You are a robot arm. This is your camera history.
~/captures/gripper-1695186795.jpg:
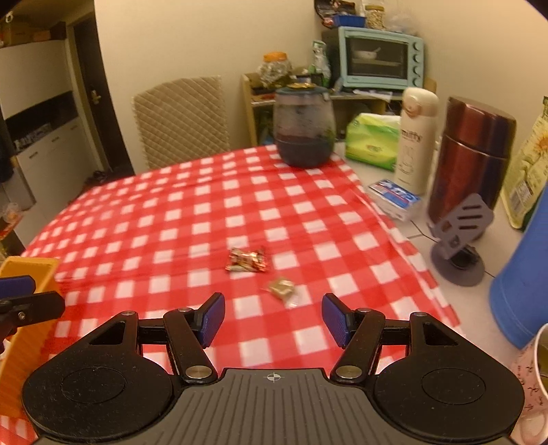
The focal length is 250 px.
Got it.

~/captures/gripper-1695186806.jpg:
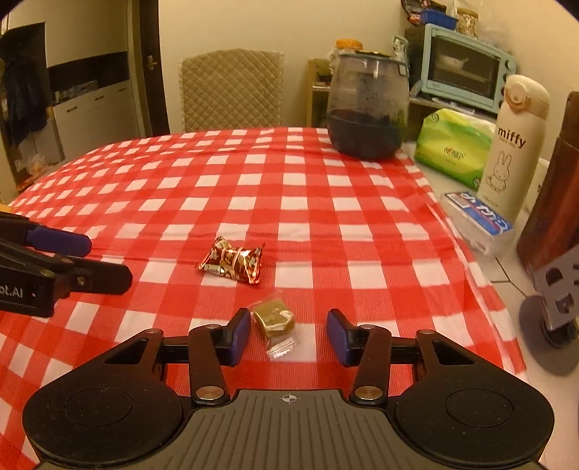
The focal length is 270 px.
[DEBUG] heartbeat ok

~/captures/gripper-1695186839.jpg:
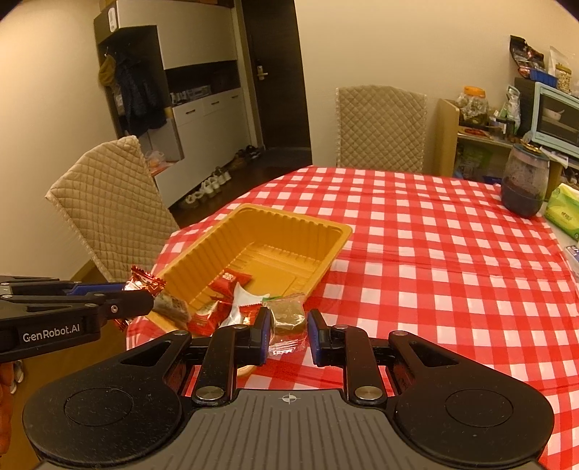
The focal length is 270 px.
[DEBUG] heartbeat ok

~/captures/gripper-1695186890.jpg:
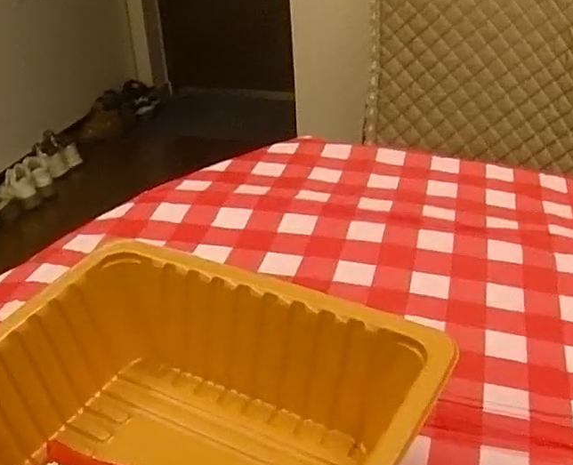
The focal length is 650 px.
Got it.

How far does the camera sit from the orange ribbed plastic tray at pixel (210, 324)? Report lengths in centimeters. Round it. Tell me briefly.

Roughly 37 centimetres.

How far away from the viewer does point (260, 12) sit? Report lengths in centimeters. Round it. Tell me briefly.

Roughly 309 centimetres from the viewpoint.

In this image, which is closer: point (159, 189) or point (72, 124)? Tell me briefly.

Point (159, 189) is closest.

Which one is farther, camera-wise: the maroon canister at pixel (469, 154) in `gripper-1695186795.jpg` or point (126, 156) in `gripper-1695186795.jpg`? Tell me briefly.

Point (126, 156) in `gripper-1695186795.jpg` is the farther one.

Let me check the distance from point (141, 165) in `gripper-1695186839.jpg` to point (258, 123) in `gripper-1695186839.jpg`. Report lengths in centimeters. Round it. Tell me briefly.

Close to 258 centimetres.

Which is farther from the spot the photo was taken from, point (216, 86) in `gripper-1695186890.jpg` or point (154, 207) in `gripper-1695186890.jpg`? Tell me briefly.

point (216, 86) in `gripper-1695186890.jpg`

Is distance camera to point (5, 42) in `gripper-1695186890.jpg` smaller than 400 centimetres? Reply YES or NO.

YES

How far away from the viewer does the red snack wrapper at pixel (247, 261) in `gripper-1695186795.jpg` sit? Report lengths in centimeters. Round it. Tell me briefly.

It's roughly 32 centimetres from the lens.

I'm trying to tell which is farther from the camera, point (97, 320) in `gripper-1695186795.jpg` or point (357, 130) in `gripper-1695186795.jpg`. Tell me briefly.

It would be point (357, 130) in `gripper-1695186795.jpg`.

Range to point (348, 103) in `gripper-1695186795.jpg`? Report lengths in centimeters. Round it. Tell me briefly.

It's 114 centimetres away.

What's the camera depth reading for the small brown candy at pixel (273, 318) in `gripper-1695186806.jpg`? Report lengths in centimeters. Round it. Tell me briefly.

16 centimetres from the camera.

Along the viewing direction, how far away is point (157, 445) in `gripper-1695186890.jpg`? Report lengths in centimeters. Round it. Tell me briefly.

Roughly 34 centimetres.

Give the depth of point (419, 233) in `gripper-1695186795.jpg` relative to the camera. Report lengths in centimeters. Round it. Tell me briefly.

34 centimetres, roughly.

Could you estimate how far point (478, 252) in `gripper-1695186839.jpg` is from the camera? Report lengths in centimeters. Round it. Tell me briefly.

I'd estimate 41 centimetres.

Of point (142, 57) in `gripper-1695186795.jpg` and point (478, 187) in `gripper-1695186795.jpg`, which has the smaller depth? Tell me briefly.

Point (478, 187) in `gripper-1695186795.jpg` is closer.

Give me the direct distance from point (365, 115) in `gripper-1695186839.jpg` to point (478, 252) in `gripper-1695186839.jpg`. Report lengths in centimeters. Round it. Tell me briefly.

About 95 centimetres, straight-line.

